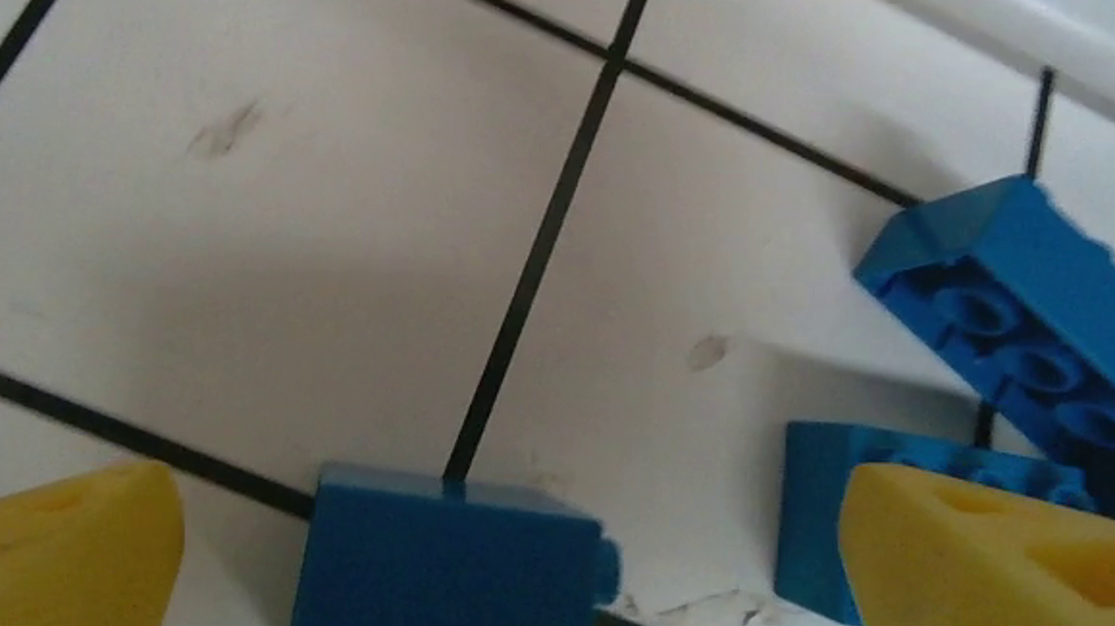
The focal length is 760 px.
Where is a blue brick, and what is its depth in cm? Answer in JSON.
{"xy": [443, 590], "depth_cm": 10.0}
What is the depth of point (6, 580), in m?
0.065
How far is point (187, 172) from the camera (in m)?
0.132
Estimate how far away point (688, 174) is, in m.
0.153
